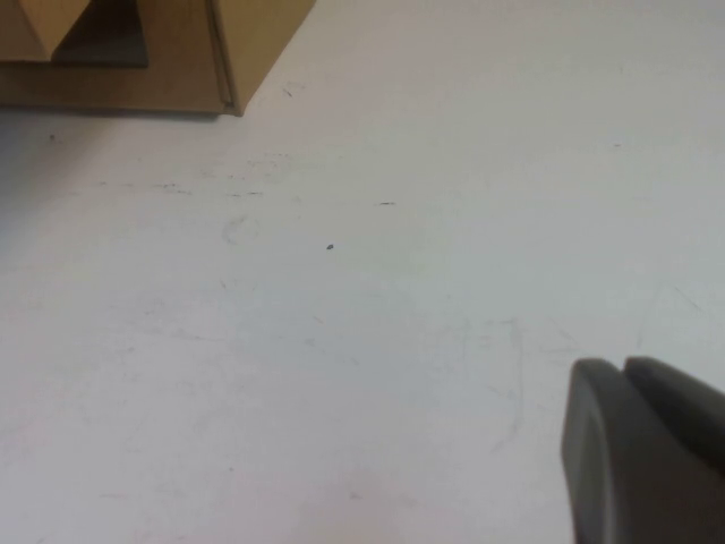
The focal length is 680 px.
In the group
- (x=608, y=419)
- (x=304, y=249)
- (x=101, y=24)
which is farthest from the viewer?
(x=101, y=24)

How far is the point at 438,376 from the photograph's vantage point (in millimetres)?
283

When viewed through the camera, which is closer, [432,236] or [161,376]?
[161,376]

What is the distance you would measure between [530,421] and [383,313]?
0.083 m

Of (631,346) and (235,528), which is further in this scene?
(631,346)

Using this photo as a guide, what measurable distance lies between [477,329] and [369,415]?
0.067 m

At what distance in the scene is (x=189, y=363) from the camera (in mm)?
295

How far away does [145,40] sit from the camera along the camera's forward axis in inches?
17.10

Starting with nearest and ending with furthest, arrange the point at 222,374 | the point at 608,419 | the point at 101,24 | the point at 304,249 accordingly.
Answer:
the point at 608,419 → the point at 222,374 → the point at 304,249 → the point at 101,24

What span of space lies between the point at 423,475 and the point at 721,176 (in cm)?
25.8

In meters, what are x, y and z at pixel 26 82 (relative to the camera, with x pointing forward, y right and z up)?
(0.475, -0.224, 0.136)

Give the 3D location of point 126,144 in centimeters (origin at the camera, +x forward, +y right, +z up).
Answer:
(43.9, -14.5, 8.6)

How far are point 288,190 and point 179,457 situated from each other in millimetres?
179

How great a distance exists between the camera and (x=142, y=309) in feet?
1.055

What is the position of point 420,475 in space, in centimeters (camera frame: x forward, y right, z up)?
(24.9, 2.4, -7.1)

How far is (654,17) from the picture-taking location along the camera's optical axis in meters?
0.559

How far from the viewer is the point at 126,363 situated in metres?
0.297

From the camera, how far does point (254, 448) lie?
26.1cm

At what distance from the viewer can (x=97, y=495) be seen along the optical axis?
0.249 meters

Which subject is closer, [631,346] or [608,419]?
[608,419]

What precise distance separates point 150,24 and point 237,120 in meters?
0.077

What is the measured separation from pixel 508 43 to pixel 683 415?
1.602 feet

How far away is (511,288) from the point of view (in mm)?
322
